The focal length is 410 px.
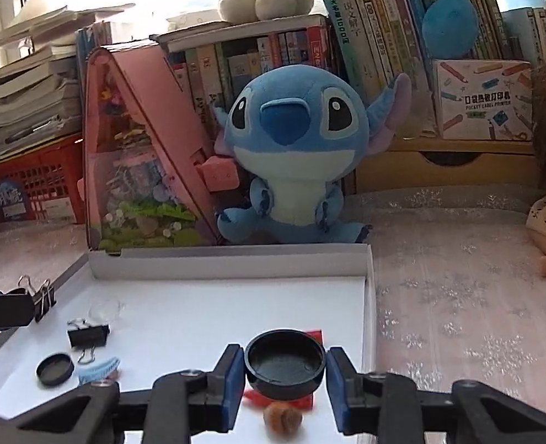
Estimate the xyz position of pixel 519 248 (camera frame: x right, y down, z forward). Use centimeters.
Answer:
(25.3, 2.3, 37.0)

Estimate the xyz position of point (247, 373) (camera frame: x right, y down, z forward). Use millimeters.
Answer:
(-9, 50, 131)

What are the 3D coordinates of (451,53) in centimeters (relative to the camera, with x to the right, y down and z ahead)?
(21.0, -20.6, 43.1)

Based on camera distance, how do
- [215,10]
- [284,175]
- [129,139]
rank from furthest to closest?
[215,10] > [129,139] > [284,175]

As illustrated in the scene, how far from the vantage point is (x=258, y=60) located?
51.5cm

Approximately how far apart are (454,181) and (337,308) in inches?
9.61

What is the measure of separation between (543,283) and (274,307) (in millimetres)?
247

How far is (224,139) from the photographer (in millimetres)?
438

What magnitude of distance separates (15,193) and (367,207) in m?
0.577

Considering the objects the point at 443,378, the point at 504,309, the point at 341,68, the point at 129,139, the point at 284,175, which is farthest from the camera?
the point at 341,68

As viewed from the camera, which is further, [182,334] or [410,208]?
[410,208]

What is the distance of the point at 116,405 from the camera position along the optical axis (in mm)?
79

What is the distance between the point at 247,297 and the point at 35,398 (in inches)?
8.04

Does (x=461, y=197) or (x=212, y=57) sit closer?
(x=461, y=197)

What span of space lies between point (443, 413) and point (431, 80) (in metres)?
0.460

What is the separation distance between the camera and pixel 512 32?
1.407 feet

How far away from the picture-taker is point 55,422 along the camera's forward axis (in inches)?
2.72

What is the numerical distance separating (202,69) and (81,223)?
0.965 ft

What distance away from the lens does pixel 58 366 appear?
28.7cm

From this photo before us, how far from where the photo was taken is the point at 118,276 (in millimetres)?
419

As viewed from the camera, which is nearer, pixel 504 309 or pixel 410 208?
pixel 504 309

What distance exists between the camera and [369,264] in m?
0.338

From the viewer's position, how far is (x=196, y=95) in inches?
21.44
